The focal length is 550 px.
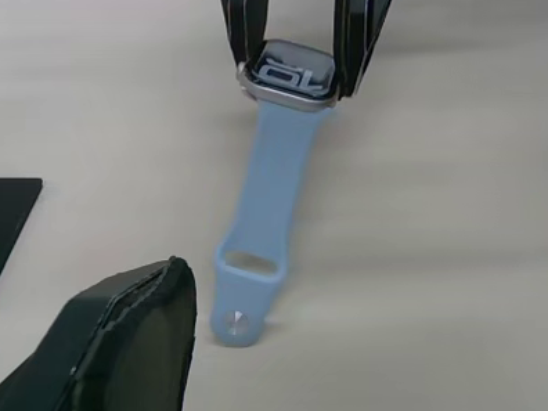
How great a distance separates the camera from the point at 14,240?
273 mm

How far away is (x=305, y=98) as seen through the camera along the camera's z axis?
0.632 feet

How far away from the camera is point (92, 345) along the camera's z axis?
65mm

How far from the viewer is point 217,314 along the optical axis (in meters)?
0.219

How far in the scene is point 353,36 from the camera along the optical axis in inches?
7.12

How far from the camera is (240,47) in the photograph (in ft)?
0.696

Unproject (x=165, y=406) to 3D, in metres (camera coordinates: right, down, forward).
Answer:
(-0.016, 0.029, 0.079)

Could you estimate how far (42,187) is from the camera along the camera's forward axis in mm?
294

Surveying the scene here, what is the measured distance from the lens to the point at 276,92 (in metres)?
0.199

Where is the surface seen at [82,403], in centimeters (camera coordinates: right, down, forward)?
(-2.0, 2.1, 5.9)

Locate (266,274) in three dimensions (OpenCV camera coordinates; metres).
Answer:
(-0.003, 0.029, 0.228)

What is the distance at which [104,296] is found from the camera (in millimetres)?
77
